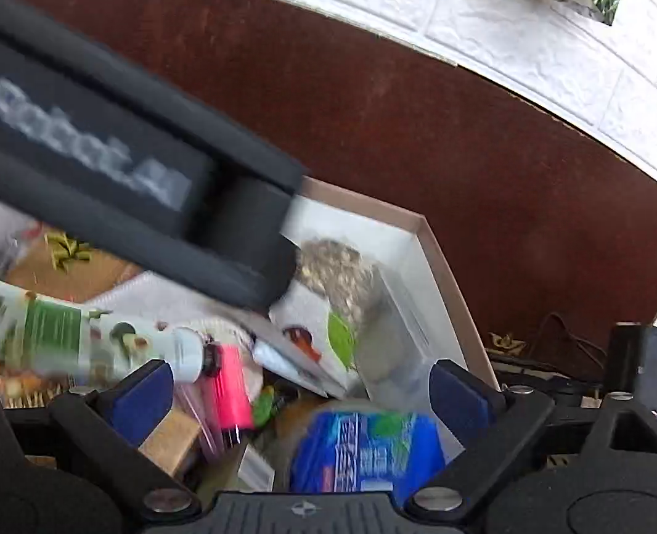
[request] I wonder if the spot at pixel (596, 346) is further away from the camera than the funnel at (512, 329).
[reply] I can't find the funnel in this picture.
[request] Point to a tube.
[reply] (68, 336)
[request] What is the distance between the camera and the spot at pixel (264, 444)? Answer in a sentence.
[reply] The picture puts the spot at pixel (264, 444) at a depth of 21 centimetres.
